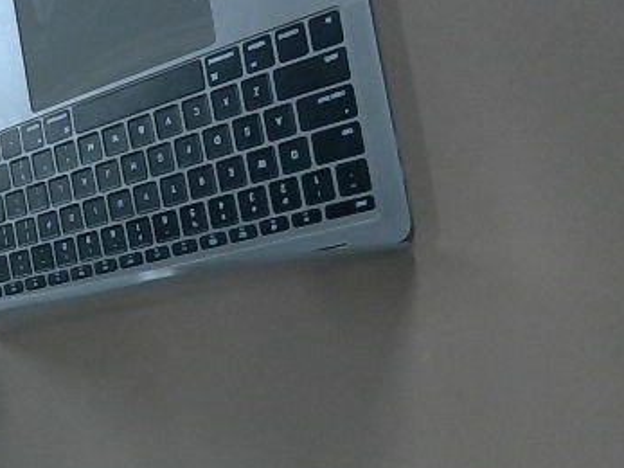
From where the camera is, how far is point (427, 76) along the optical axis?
40.5 cm

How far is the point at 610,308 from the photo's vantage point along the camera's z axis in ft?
1.21

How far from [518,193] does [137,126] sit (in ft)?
0.69

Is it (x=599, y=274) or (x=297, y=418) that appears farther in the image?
(x=297, y=418)

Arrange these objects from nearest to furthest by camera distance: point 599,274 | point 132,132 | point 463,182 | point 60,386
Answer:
point 599,274 → point 463,182 → point 132,132 → point 60,386

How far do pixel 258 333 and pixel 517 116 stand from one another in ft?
0.56

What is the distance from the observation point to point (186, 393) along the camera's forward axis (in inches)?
18.31

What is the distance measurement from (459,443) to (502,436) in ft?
0.07

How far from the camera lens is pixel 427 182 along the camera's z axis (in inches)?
15.93

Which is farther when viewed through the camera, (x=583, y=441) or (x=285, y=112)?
(x=285, y=112)

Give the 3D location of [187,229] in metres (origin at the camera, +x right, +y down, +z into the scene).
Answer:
(-0.068, -0.003, 0.452)

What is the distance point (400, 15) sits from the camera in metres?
0.41

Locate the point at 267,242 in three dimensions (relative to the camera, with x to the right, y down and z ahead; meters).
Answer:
(-0.023, 0.004, 0.432)

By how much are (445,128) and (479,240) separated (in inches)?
2.16

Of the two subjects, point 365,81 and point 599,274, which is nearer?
point 599,274

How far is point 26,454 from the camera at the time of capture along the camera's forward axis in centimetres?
52.0

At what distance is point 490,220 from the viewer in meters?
0.39

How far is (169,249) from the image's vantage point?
0.46 meters

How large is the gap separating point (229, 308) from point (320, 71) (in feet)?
0.44

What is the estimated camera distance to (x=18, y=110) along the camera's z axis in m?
0.51

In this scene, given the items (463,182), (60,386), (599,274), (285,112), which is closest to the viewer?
(599,274)

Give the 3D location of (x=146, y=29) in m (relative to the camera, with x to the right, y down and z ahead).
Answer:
(-0.092, -0.113, 0.464)

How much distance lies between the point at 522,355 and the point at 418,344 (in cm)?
4.9
